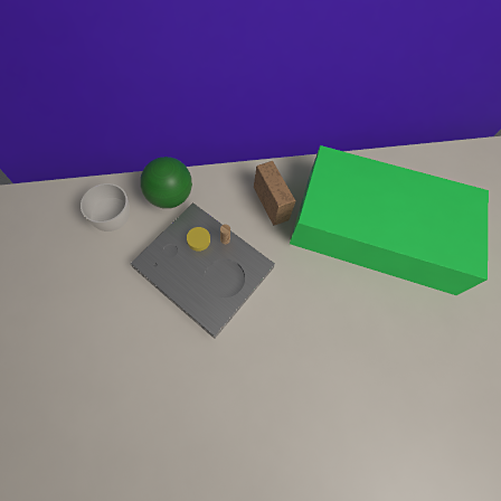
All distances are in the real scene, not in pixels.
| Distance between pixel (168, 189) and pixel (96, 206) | 11.6 cm |
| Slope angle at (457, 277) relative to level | 90 degrees |
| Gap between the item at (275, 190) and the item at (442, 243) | 0.9 cm |
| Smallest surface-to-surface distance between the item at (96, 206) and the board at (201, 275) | 5.0 cm |
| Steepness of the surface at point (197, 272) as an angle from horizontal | 0 degrees |
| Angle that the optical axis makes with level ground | 65 degrees |
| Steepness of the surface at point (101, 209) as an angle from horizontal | 1 degree |
